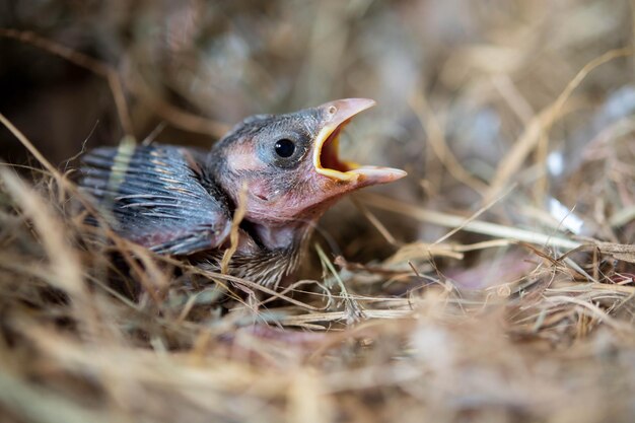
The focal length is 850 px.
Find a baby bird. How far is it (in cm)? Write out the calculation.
Location: (232, 178)
Endpoints: (101, 211), (403, 171)
Span in the image = sqrt((403 - 101)^2 + (211 - 171)^2) = 305 px
Actual span ≈ 4.3 cm
Depth = focal length * actual span / span in the image = 850 * 4.3 / 305 = 12.0 cm
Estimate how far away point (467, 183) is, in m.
0.15
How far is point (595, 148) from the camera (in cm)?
14.6
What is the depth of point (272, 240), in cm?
12.5
